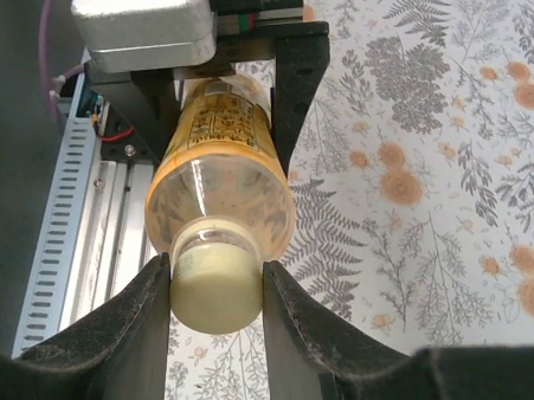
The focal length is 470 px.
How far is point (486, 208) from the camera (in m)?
0.502
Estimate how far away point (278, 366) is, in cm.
10.9
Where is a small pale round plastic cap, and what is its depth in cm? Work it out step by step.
Location: (217, 285)
Opposite edges: (216, 242), (216, 334)
Apparent span = 334 − 242 = 92 px
Physical span ≈ 3.0 cm
Depth = focal length × physical span ÷ apparent span = 470 × 3.0 ÷ 92 = 15.3 cm
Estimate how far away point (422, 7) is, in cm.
63.8
